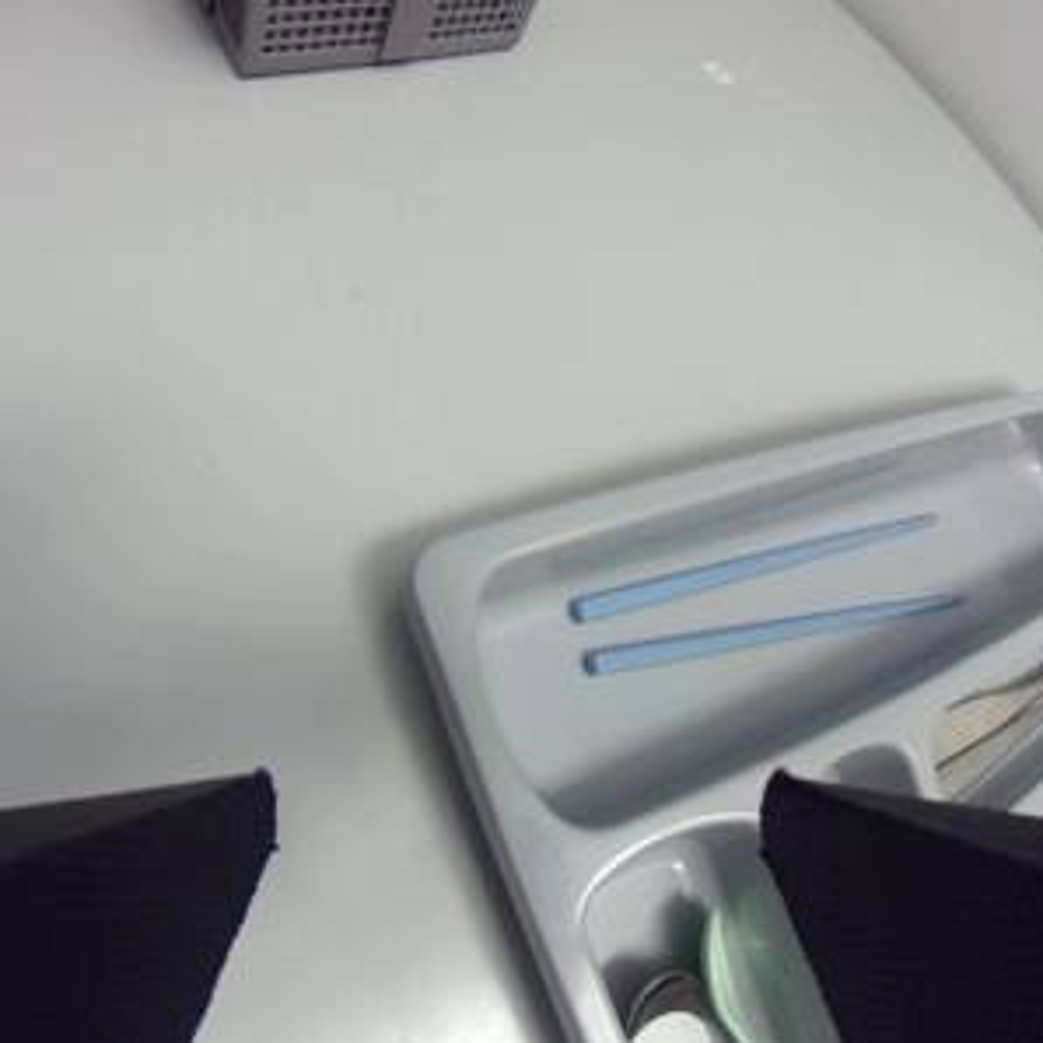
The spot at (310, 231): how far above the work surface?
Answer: Its height is 0mm.
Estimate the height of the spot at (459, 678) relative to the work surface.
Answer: Its height is 33mm.
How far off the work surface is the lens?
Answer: The camera is at 216mm.
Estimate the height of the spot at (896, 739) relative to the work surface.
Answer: Its height is 46mm.
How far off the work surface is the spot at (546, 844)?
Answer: It's 34mm up.
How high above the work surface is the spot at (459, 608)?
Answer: Its height is 33mm.
